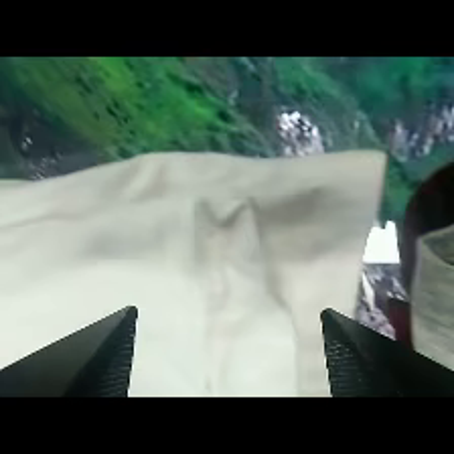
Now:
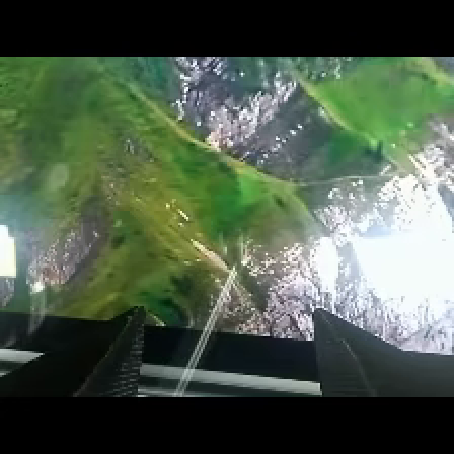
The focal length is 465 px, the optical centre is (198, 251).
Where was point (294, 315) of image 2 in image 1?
out of view
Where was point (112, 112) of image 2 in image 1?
out of view
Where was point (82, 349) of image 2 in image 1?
on the gripper
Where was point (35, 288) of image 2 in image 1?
out of view
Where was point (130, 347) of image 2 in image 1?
on the gripper
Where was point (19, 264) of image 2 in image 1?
out of view
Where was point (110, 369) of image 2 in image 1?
on the gripper
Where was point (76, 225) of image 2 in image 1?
out of view
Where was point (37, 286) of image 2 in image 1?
out of view
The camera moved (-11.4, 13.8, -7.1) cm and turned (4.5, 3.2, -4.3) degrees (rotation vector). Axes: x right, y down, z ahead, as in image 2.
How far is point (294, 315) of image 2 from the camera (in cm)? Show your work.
Match in image 1: out of view, so can't triangulate
Depth ~ 43.8 cm
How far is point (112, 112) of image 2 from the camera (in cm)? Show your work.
Match in image 1: out of view, so can't triangulate
Depth ~ 40.9 cm
